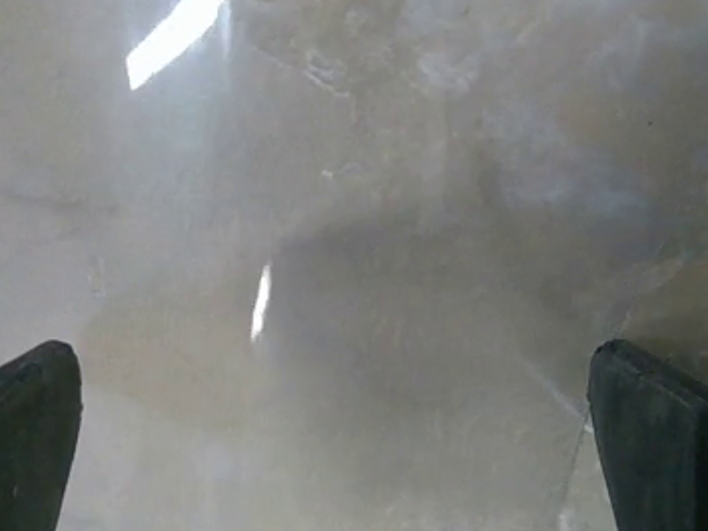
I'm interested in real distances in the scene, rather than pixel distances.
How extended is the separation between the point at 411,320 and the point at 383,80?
4.5cm

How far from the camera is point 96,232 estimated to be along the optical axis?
0.624 ft

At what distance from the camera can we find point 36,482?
126 millimetres

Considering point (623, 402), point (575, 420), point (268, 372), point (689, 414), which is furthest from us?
point (268, 372)

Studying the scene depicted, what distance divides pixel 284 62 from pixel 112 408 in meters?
0.090

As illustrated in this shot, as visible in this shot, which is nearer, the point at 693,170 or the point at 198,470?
the point at 693,170

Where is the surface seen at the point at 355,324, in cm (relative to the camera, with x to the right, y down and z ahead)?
(0.0, 1.2, 17.0)

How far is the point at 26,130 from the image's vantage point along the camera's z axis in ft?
0.629

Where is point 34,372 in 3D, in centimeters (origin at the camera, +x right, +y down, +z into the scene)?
(-4.7, 1.6, 12.7)

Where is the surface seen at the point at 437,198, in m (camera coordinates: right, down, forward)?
(0.015, -0.012, 0.158)

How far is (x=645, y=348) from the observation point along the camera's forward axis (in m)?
0.149

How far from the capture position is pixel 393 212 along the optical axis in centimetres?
16.2

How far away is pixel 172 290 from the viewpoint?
18.6cm

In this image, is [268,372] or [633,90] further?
[268,372]

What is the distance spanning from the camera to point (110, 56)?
0.587ft

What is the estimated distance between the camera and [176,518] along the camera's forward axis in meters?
0.199

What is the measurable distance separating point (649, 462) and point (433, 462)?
0.177ft

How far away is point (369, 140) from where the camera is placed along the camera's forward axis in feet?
0.528

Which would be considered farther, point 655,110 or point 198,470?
point 198,470

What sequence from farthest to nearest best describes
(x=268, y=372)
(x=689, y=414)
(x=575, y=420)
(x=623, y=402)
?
(x=268, y=372) > (x=575, y=420) > (x=623, y=402) > (x=689, y=414)

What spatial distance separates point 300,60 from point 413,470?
0.270ft

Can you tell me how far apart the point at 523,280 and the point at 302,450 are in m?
0.061

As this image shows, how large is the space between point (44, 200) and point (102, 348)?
36mm
